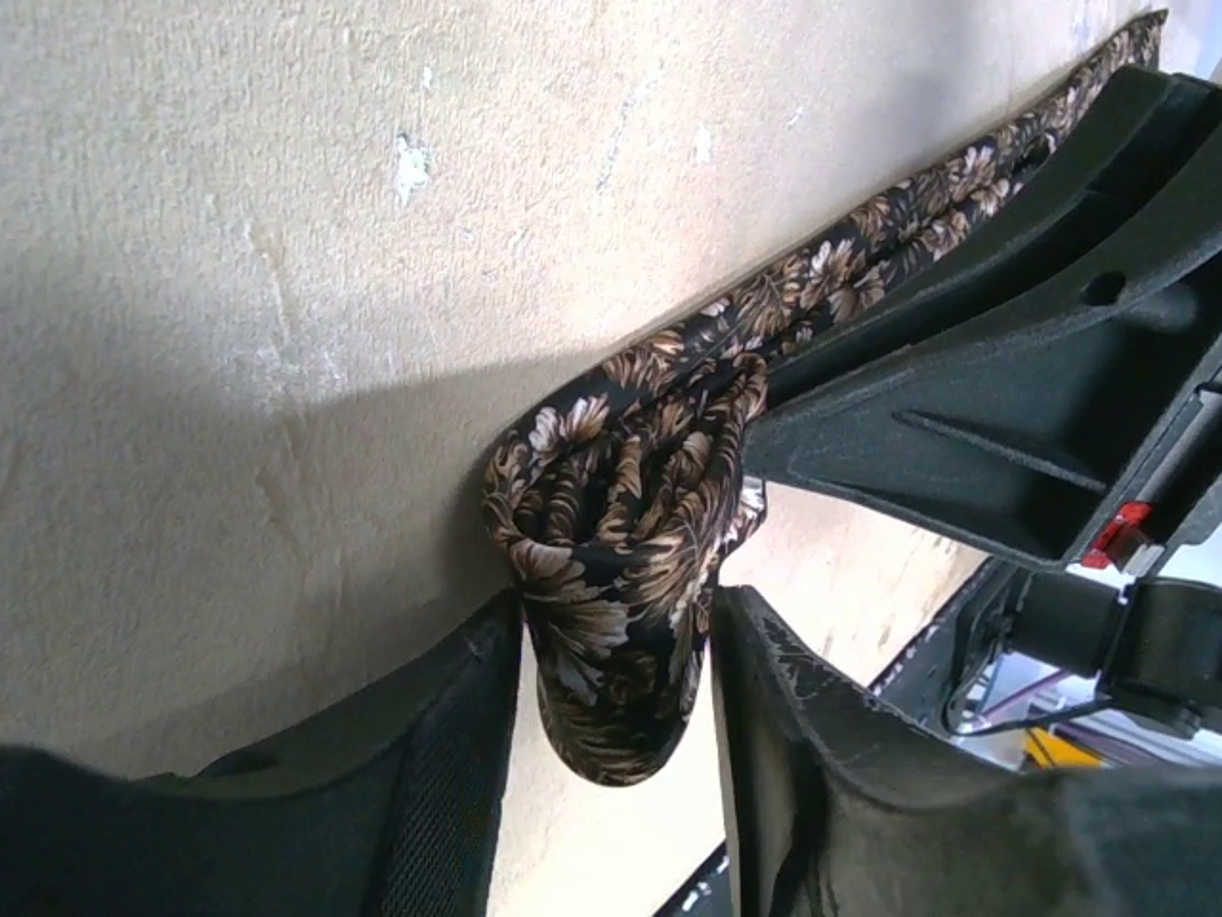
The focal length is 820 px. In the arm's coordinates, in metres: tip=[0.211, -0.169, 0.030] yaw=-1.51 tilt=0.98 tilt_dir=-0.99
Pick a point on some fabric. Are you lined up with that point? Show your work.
Fabric: at (619, 495)
Going straight down, the gripper lands at: (631, 605)
Gap right in the picture ≈ 0.001 m
Gap up in the picture ≈ 0.021 m
Picture right, in the arm's axes = (cos(yaw), sin(yaw)) = (cos(-1.51), sin(-1.51)) = (0.061, -0.998)
Picture up, in the arm's axes = (-sin(yaw), cos(yaw)) = (0.998, 0.061)
Move = gap right × picture right + gap up × picture up = 0.001 × (0.061, -0.998) + 0.021 × (0.998, 0.061) = (0.021, 0.000) m
New position = tip + move = (0.211, -0.169) + (0.021, 0.000) = (0.232, -0.169) m
Length of the move = √(0.021² + 0.000²) = 0.021 m
Lined up (within 0.02 m)? 0.021 ≥ 0.02, so no
